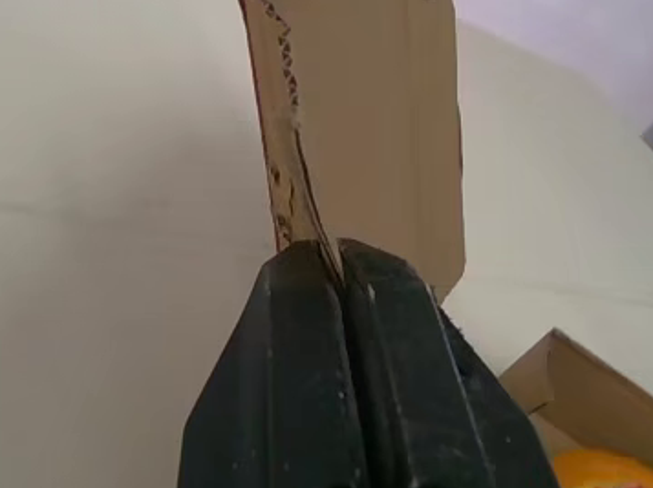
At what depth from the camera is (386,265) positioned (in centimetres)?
8.1

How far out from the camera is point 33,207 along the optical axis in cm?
23.8

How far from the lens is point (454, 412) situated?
0.06 meters

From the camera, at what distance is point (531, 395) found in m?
0.30

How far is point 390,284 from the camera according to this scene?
78 mm

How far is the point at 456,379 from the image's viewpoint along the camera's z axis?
6.7 cm

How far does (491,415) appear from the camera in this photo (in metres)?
0.07

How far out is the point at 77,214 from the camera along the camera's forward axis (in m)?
0.25
